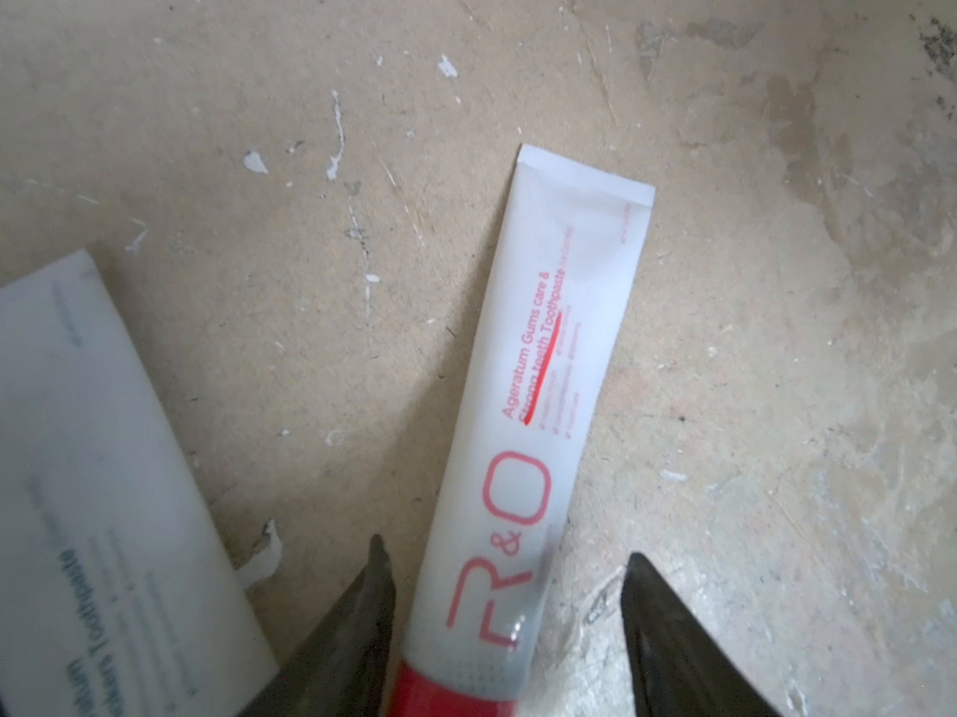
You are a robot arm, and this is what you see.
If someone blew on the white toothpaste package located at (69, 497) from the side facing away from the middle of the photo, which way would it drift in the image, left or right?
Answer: Right.
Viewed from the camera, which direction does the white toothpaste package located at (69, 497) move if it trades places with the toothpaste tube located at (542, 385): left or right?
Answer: Right.
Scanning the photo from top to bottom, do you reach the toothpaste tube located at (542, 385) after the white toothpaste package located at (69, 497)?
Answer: No.
